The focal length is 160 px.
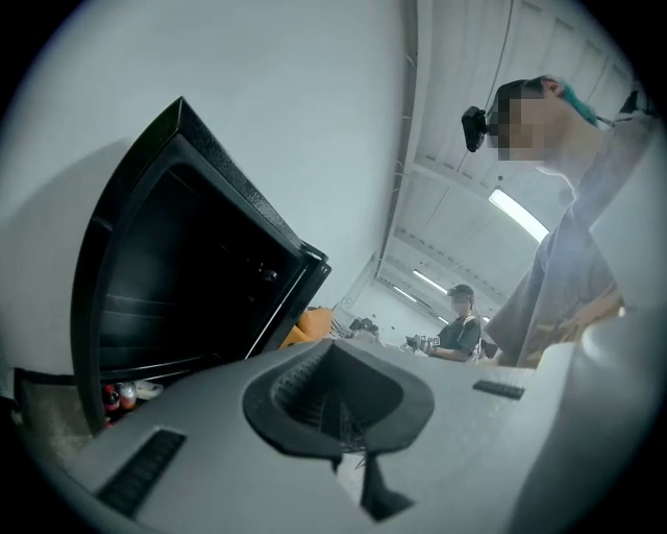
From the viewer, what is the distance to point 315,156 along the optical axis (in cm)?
65.4

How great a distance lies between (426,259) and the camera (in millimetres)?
3186

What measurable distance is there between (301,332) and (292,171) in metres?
1.194

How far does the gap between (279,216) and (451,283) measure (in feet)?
14.169

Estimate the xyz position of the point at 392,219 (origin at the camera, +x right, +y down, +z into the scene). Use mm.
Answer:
(1105, -870, 2760)

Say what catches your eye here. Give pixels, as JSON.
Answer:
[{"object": "fridge", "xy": [176, 281]}]

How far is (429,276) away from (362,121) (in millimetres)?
4089

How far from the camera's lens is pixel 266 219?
201 millimetres

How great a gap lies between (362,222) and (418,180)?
3.639 feet

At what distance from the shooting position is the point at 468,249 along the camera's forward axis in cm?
224.5

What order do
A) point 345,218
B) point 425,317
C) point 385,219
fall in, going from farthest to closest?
1. point 425,317
2. point 385,219
3. point 345,218

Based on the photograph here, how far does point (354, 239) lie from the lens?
6.023 feet

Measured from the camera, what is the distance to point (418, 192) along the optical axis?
203.5cm

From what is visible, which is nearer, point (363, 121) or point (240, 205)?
point (240, 205)

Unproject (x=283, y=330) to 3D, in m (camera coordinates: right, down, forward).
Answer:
(-0.122, 0.160, 0.366)

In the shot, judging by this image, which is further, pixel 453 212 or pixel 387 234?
pixel 387 234

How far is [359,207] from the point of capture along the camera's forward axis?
1409 millimetres

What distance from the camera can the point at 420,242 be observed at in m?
3.082
